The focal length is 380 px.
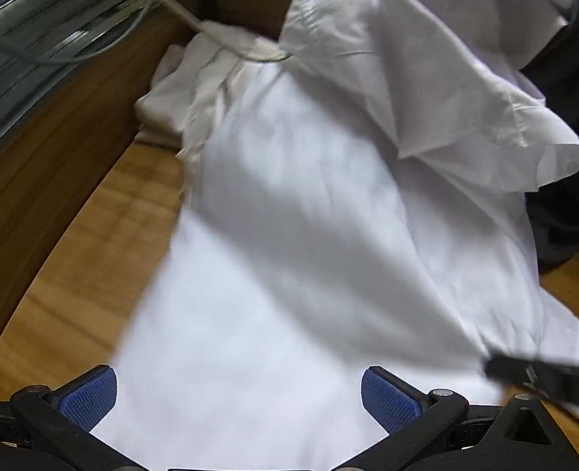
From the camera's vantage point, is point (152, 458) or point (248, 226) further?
point (248, 226)

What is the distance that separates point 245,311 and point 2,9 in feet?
0.943

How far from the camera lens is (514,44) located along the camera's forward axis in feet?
0.884

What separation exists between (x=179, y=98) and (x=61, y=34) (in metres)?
0.152

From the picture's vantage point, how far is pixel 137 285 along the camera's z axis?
296 mm

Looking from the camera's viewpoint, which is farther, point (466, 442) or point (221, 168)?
point (221, 168)

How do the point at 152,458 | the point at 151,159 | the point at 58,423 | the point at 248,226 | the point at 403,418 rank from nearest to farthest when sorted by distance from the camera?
the point at 58,423 < the point at 403,418 < the point at 152,458 < the point at 248,226 < the point at 151,159

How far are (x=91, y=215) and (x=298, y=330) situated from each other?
0.728 feet

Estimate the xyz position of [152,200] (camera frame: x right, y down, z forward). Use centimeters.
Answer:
(-13.1, -3.5, 34.4)

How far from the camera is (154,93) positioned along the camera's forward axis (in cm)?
36.2

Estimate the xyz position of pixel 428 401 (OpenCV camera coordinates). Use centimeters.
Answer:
(4.0, 4.5, 9.3)

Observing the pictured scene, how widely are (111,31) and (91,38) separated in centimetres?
2.5

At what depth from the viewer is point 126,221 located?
32.7cm

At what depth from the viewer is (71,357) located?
24.9 centimetres

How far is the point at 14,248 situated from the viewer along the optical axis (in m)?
0.243

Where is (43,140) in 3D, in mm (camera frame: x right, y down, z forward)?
(-190, -80, 244)

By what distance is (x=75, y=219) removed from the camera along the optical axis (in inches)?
12.52

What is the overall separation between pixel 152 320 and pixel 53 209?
14.9cm

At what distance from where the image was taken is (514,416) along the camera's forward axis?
73mm

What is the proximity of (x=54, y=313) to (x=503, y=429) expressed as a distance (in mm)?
316

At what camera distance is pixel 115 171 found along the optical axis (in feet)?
1.172

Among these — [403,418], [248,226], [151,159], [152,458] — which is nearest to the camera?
[403,418]
